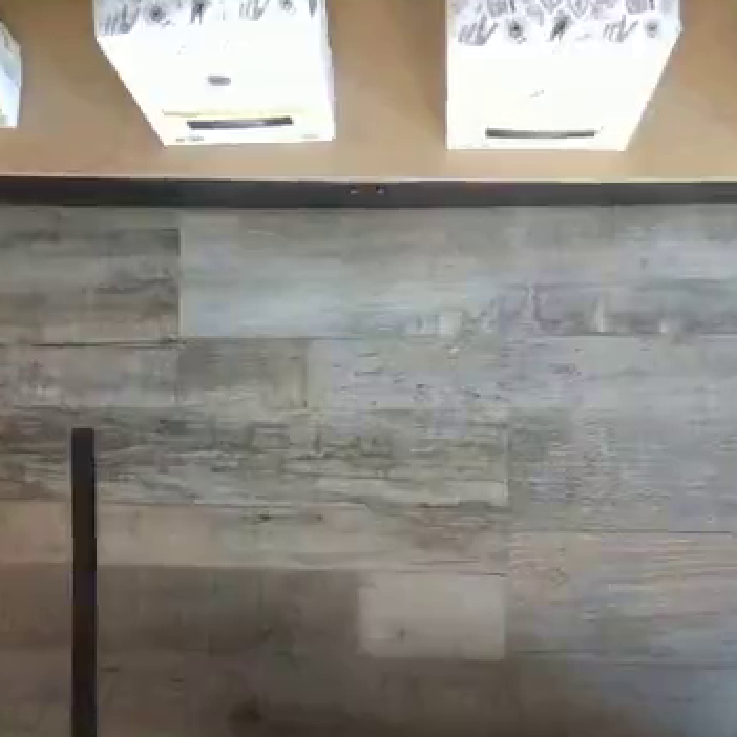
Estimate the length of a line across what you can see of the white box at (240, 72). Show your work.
True size ≈ 12.6 cm
Endpoints: (118, 72), (330, 72)
Size in pixels = 330 − 118 = 212 px
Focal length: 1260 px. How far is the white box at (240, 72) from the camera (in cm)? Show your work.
Depth = focal length × true size / size in pixels = 1260 × 12.6 / 212 = 74.9 cm
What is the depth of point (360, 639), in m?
0.928
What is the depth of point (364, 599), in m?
0.930
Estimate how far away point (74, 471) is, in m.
0.955
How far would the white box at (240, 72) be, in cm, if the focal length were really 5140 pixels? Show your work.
Depth = focal length × true size / size in pixels = 5140 × 12.6 / 212 = 305.5 cm
